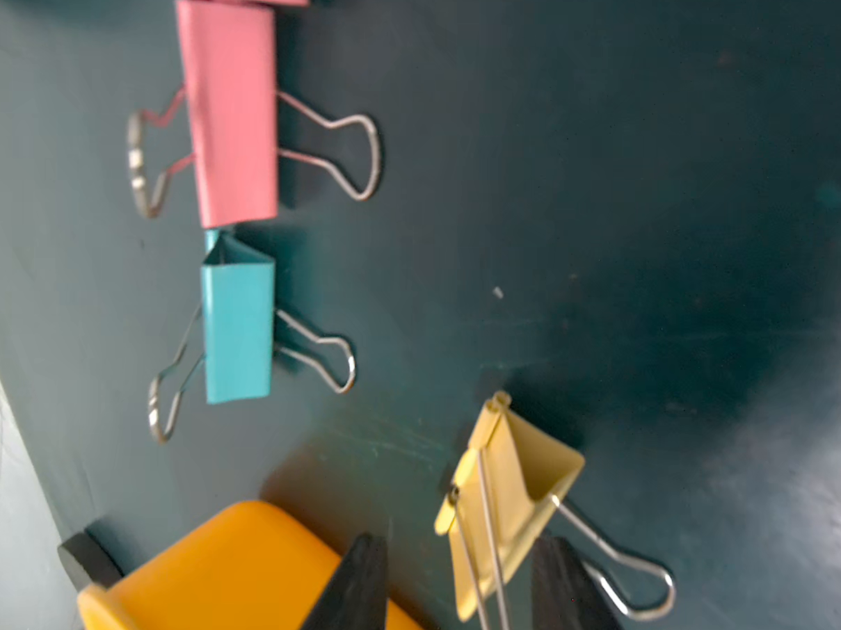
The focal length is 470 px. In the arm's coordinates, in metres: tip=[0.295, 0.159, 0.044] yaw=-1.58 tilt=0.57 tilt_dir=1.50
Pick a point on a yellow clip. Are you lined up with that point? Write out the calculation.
Yellow clip: pixel (534, 466)
Where the gripper would land: (487, 506)
Gap right in the image: about 0.008 m
Gap up in the image: about 0.010 m
Image right, in the arm's axes = (cos(yaw), sin(yaw)) = (cos(-1.58), sin(-1.58)) = (-0.009, -1.000)
Image up, in the arm's axes = (-sin(yaw), cos(yaw)) = (1.000, -0.009)
Move = gap right * image right + gap up * image up = 0.008 * (-0.009, -1.000) + 0.010 * (1.000, -0.009) = (0.010, -0.008) m
Target = tip + move = (0.295, 0.159) + (0.010, -0.008) = (0.305, 0.151) m
Length of the move = sqrt(0.010^2 + (-0.008)^2) = 0.013 m
Lined up (within 0.02 m)? 0.013 < 0.02, so yes
